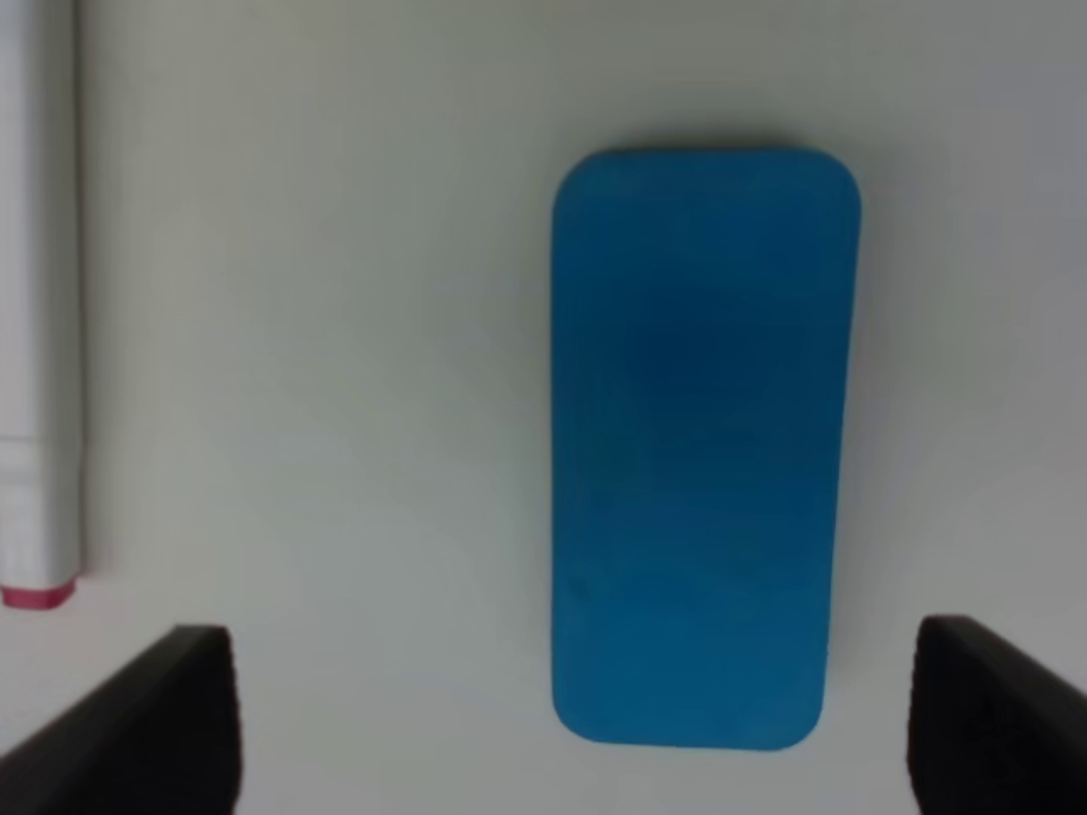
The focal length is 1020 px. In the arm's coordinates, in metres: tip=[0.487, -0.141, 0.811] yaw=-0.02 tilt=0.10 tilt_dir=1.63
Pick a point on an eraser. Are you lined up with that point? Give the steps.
Eraser: pixel (705, 440)
Where the gripper would land: (571, 485)
Gap right in the image ≈ 0.023 m
Gap up in the image ≈ 0.008 m
Image right, in the arm's axes = (cos(yaw), sin(yaw)) = (cos(-0.02), sin(-0.02)) = (1.000, -0.020)
Image up, in the arm's axes = (-sin(yaw), cos(yaw)) = (0.020, 1.000)
Move = gap right × image right + gap up × image up = 0.023 × (1.000, -0.020) + 0.008 × (0.020, 1.000) = (0.023, 0.008) m
Target = tip + move = (0.487, -0.141) + (0.023, 0.008) = (0.510, -0.133) m
Distance to move = √(0.023² + 0.008²) = 0.024 m
Lined up (within 0.02 m)? 0.024 ≥ 0.02, so no
